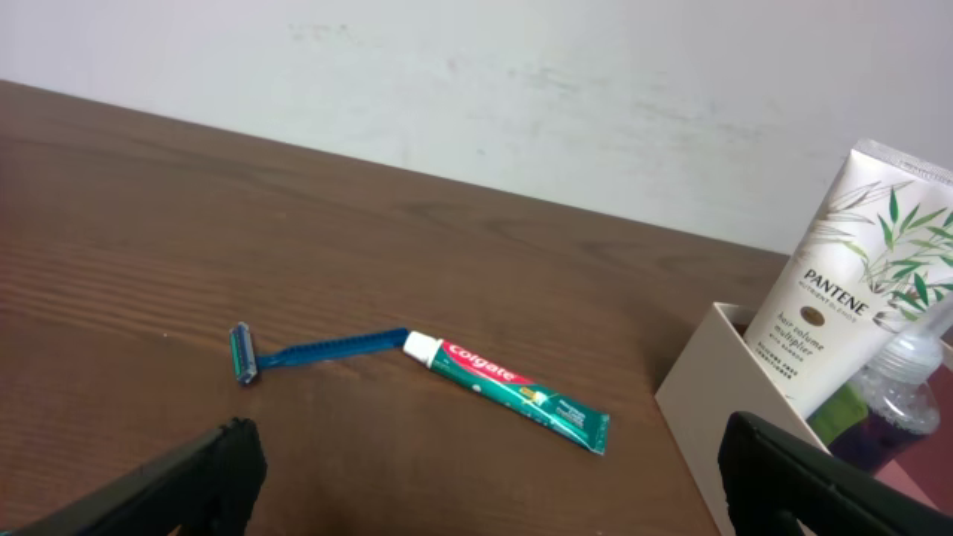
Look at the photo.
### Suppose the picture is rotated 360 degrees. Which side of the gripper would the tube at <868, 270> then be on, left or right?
Right

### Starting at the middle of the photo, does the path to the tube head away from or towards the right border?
Towards

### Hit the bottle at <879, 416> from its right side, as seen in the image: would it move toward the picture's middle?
Yes

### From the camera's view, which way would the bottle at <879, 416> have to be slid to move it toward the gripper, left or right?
Left

